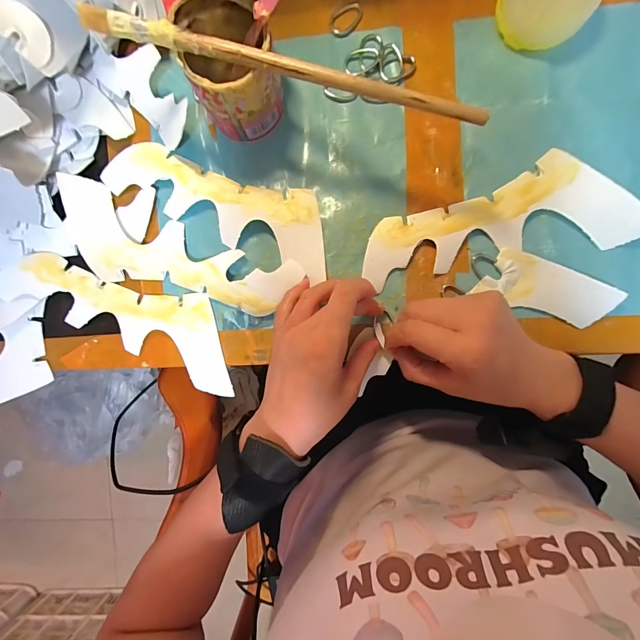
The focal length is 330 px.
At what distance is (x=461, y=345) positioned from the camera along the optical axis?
0.721ft

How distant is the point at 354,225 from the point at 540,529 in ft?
0.806

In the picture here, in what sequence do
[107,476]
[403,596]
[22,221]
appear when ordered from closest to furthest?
[403,596]
[22,221]
[107,476]

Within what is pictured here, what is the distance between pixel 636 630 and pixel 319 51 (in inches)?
16.38

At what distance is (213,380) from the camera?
302mm

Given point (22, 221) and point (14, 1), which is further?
point (22, 221)

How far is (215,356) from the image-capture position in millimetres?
296

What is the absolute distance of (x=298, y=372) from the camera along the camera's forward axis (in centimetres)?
23.0

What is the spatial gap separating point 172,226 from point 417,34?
26.0 cm

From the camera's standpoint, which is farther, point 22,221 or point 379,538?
point 22,221

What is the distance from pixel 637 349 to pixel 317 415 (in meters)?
0.277

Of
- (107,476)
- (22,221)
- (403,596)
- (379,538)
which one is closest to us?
(403,596)

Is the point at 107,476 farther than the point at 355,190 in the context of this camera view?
Yes

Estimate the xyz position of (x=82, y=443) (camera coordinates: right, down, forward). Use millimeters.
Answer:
(-676, 354, 902)

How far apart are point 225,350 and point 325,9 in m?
0.293

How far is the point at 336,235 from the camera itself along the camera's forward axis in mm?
291

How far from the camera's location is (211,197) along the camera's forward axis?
0.286m

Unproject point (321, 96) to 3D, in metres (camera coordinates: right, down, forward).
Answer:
(0.001, -0.187, 0.291)

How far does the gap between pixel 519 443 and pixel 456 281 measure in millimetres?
140

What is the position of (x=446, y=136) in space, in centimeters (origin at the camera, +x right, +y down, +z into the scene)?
(10.5, -15.3, 29.1)

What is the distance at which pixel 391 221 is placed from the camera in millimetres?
288

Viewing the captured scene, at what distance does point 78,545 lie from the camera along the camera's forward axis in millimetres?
1091

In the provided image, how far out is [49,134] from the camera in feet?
0.888
